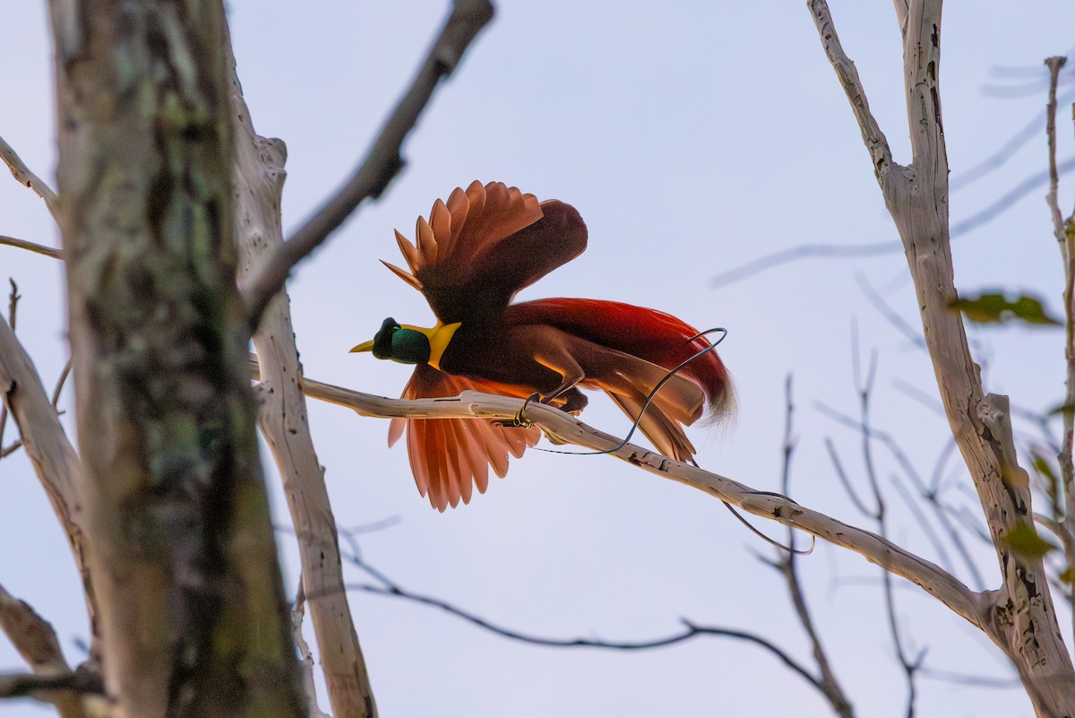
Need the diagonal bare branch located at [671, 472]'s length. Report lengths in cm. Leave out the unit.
54.2
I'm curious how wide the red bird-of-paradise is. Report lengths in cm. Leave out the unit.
24.0
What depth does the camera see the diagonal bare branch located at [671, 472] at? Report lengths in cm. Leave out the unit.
109.8
